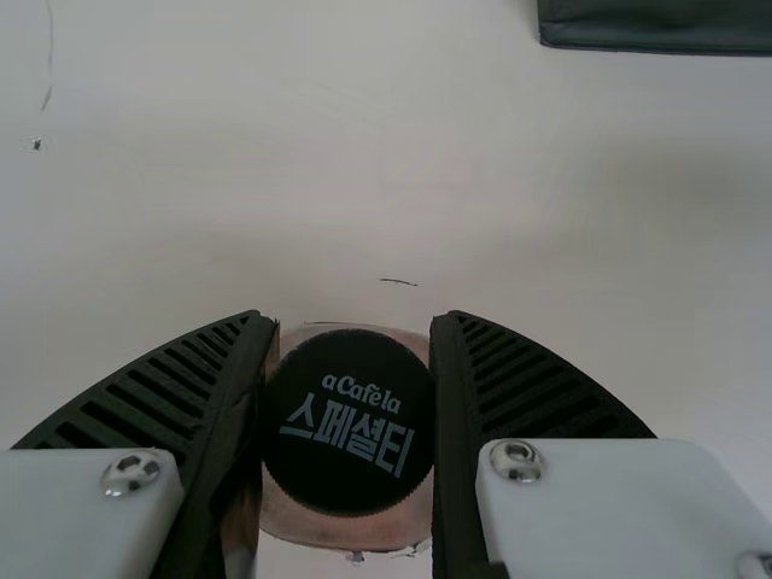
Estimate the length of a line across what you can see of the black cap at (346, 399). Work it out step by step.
True span ~ 3.9 cm
Opposite edges: (346, 329), (346, 514)
Apparent span = 514 - 329 = 185 px
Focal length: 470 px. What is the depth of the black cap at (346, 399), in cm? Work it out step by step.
Distance = focal length * true span / apparent span = 470 * 3.9 / 185 = 9.9 cm
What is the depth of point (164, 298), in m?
0.28
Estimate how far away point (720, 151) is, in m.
0.34
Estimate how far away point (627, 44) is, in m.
0.36
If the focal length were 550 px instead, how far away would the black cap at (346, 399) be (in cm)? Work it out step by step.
Distance = focal length * true span / apparent span = 550 * 3.9 / 185 = 11.6 cm
